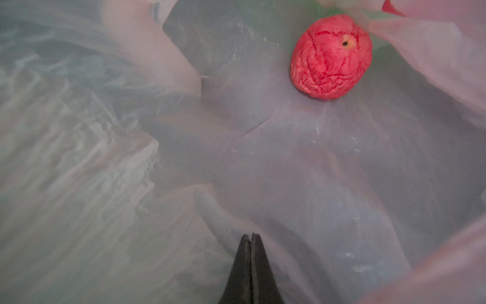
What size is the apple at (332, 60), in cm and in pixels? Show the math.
Actual span ≈ 7.3 cm
Edge pixels: (303, 34), (356, 82)
Span in pixels = √((356 - 303)² + (82 - 34)²) = 72 px
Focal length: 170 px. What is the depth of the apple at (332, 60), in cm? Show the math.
Distance = focal length × actual span / span in pixels = 170 × 7.3 / 72 = 17.2 cm
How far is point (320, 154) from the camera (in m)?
0.171
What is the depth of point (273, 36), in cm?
22.3
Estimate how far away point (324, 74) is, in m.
0.169
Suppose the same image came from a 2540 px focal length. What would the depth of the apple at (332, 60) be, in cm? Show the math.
Distance = focal length × actual span / span in pixels = 2540 × 7.3 / 72 = 257.5 cm
